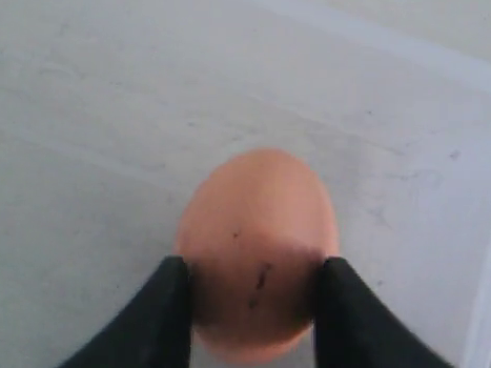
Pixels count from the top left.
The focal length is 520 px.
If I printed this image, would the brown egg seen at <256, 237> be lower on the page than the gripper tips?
No.

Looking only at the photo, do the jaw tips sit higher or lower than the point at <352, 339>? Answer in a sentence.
The jaw tips are higher in the photo.

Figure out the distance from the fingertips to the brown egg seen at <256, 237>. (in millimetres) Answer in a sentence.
Measured at the fingertips, my distance to the brown egg seen at <256, 237> is 19mm.

